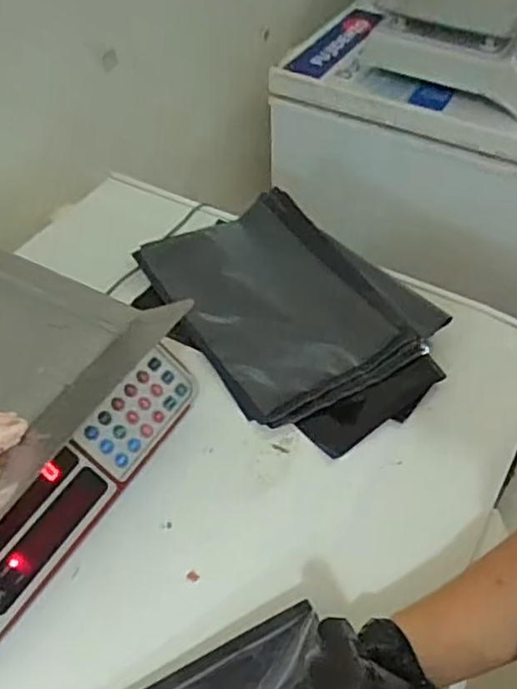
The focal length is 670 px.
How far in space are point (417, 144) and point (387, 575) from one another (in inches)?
30.10

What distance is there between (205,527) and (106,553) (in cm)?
9.1

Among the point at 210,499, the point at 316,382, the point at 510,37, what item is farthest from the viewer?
the point at 510,37

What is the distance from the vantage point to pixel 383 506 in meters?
0.632

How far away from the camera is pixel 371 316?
29.11 inches

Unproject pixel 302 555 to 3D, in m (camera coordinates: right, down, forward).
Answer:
(0.040, 0.193, 0.598)

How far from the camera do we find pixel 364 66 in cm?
112.2

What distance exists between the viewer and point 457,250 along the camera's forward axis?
1127 millimetres

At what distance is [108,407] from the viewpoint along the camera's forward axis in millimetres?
616

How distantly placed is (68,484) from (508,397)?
0.452m

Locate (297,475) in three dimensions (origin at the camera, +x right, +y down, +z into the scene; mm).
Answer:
(38, 129, 649)

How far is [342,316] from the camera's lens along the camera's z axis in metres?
0.739

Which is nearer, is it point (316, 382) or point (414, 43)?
point (316, 382)

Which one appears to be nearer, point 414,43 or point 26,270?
point 26,270

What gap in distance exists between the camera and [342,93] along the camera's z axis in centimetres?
115.0

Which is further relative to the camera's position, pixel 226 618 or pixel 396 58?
pixel 396 58

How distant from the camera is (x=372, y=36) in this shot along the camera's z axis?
3.618 feet

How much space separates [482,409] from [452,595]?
26.3 cm

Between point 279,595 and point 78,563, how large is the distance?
0.567 feet

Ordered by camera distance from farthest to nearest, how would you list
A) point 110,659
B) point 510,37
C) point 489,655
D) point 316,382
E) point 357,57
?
point 357,57 → point 510,37 → point 316,382 → point 110,659 → point 489,655

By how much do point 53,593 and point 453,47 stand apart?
3.055ft

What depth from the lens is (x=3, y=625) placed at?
51.1cm

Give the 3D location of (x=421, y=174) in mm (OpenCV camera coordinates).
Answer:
(269, -277, 1129)
